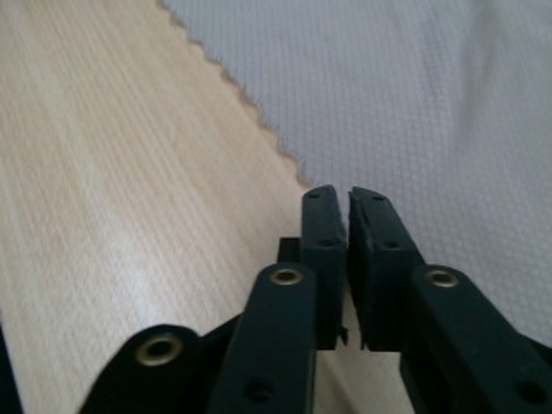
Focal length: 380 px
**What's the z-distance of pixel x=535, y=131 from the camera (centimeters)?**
12.6 centimeters

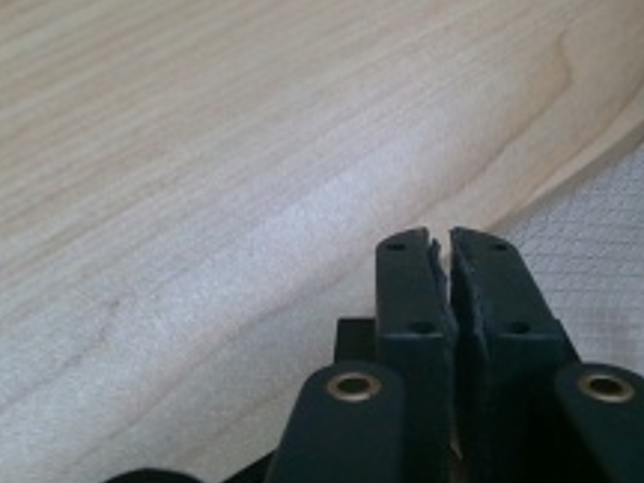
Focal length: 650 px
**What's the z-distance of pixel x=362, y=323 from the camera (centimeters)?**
9.2 centimeters

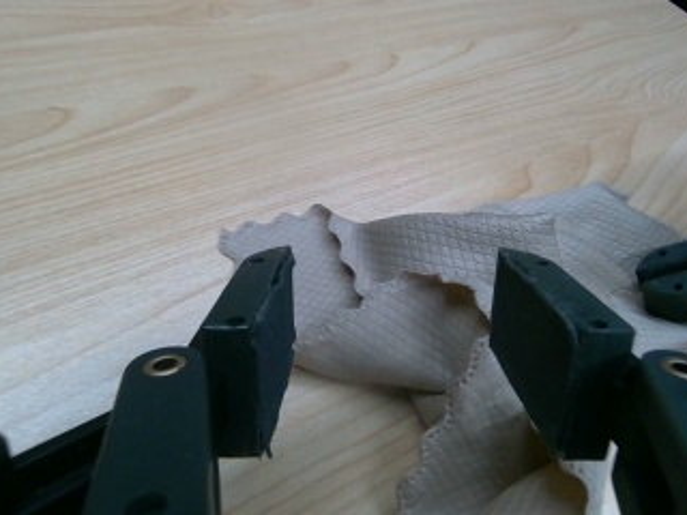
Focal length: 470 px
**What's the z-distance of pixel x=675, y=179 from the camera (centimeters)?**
25.6 centimeters

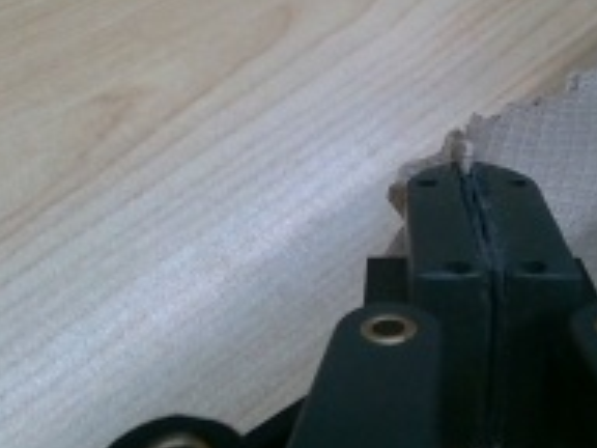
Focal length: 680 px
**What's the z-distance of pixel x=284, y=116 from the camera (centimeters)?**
16.2 centimeters

